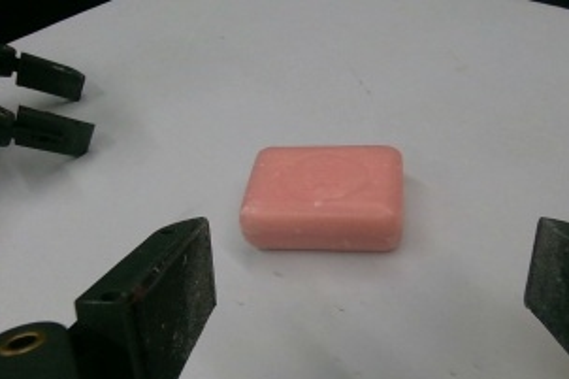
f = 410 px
true length of the pink soap bar (centimetres) ... 7.4
the pink soap bar camera depth (centimetres) ... 19.2
